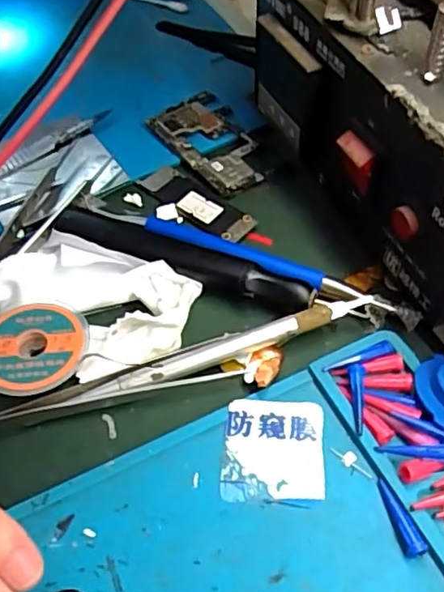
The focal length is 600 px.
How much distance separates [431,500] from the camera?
0.674 feet

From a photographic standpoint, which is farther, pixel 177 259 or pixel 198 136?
pixel 198 136

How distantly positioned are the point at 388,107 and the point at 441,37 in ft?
0.092

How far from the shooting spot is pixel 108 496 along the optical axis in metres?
0.217

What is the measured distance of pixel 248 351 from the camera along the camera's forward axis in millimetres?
248

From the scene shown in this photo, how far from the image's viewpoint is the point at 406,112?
0.691 ft

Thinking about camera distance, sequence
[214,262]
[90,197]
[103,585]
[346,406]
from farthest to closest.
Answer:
[90,197], [214,262], [346,406], [103,585]

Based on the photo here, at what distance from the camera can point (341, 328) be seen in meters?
0.261

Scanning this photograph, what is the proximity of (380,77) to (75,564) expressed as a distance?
0.662 ft

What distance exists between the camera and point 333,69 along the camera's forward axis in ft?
0.800

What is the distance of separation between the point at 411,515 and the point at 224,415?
76 mm

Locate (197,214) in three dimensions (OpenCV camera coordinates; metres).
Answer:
(-0.012, -0.040, 0.301)

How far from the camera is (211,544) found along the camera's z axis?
20.6cm

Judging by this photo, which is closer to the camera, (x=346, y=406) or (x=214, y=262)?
(x=346, y=406)

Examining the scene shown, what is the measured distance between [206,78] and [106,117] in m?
0.067

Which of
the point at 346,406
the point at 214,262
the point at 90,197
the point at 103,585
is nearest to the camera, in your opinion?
the point at 103,585

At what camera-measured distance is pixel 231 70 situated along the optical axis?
37.5 centimetres

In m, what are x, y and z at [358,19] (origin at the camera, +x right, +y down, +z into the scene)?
(0.053, -0.108, 0.237)

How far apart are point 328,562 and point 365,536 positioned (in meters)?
0.016

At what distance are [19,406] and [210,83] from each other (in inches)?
8.78

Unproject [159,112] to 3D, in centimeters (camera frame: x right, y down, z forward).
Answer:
(-3.5, -10.3, 34.2)

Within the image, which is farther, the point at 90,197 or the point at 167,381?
the point at 90,197

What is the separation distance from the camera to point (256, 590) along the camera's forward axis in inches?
7.74
